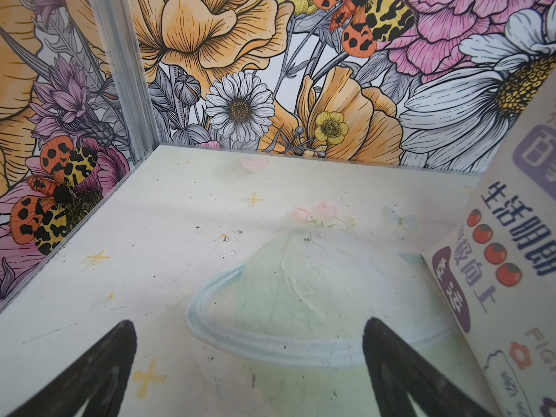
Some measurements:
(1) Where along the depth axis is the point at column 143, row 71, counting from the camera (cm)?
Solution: 38.5 centimeters
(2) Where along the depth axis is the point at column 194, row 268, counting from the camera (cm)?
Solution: 23.9 centimeters
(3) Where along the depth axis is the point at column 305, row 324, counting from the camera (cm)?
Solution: 21.3 centimeters
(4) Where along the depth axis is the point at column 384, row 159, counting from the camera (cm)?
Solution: 46.6 centimeters
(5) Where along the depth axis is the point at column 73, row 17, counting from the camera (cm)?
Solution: 27.3 centimeters
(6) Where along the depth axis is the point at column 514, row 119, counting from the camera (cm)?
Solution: 41.1 centimeters
